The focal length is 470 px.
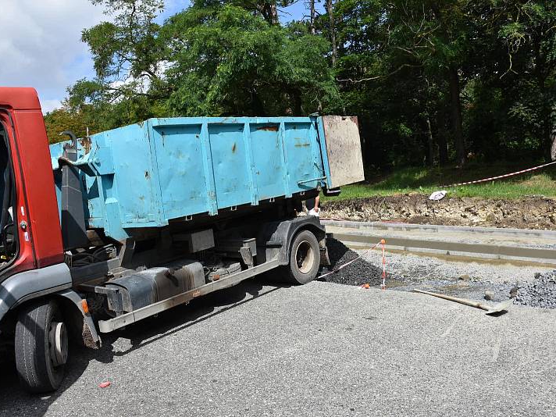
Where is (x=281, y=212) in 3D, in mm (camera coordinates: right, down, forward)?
(62, 61, 8133)

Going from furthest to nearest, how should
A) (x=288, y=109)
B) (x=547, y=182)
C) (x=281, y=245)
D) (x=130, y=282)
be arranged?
(x=288, y=109)
(x=547, y=182)
(x=281, y=245)
(x=130, y=282)

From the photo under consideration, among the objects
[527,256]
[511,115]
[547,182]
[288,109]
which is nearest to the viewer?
[527,256]

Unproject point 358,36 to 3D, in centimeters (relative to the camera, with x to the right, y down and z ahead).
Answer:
(472, -1005, 2713)

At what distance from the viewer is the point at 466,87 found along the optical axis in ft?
95.2

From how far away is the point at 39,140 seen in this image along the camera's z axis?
14.8ft

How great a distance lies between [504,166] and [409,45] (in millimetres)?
6430

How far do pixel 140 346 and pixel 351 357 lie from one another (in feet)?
8.24

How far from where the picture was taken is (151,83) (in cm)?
2330

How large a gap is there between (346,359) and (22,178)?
3605 millimetres

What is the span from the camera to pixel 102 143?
573 cm

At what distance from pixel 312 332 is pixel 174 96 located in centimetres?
1515

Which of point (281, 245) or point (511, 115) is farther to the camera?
point (511, 115)

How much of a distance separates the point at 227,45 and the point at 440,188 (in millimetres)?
9011

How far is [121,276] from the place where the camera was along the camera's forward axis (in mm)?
5669

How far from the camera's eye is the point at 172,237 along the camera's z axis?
20.6 ft

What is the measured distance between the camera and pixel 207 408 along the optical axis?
13.2 ft

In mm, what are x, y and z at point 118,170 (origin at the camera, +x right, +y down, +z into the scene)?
(-1936, -459, 5661)

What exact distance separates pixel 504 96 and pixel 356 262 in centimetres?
1664

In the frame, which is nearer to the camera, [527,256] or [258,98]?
[527,256]

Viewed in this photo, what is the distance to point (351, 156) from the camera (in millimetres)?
8801

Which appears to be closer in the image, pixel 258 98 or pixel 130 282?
pixel 130 282

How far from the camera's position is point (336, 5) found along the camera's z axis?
2769 cm
